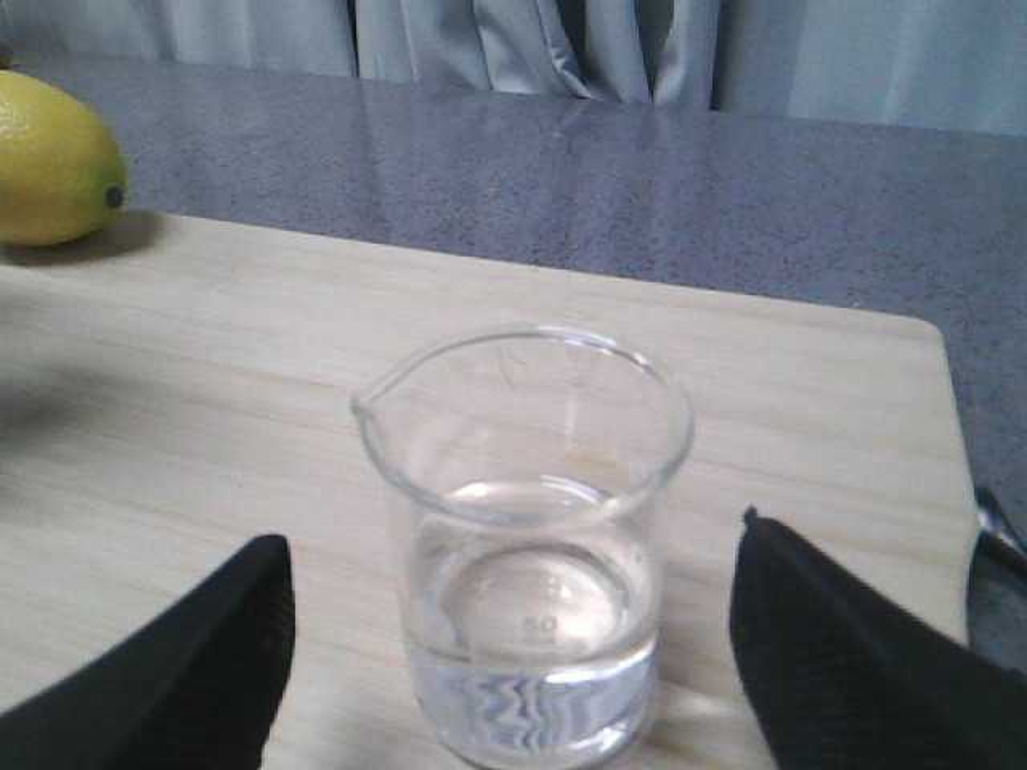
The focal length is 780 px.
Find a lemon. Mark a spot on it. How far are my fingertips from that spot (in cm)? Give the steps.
Where the fingertips would meet: at (523, 580), depth: about 11.7 cm
Lemon: at (61, 167), depth: about 28.8 cm
Ahead = object depth - fingertip depth = 28.8 - 11.7 = 17.1 cm
Right of the fingertips: about -16.7 cm
Down from the fingertips: about -10.4 cm
Total distance = sqrt(ahead^2 + right^2 + down^2) = sqrt(17.1^2 + (-16.7)^2 + (-10.4)^2) = 26.1 cm
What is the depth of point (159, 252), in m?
0.31
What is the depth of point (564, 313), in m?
0.27
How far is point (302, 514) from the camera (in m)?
0.18
